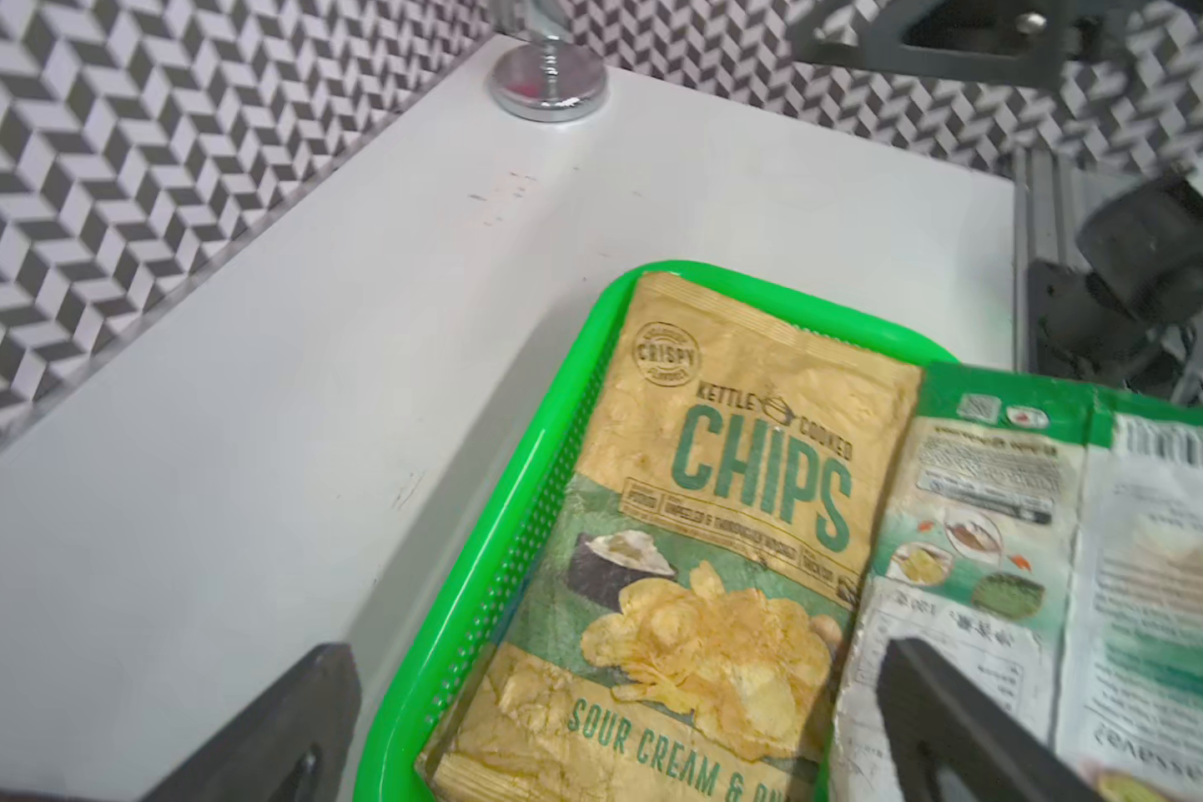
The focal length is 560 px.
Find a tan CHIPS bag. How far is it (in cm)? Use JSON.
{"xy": [657, 682], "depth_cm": 26.7}
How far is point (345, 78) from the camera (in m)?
0.613
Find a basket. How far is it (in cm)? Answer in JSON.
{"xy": [513, 525], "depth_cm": 31.0}
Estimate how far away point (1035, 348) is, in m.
0.481
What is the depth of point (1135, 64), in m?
0.563
